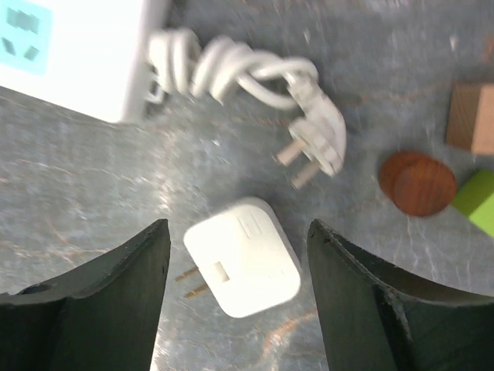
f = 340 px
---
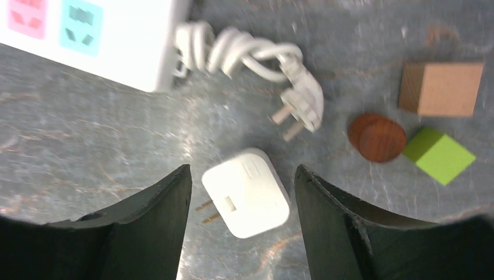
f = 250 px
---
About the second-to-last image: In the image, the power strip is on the left.
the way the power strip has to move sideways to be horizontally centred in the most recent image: right.
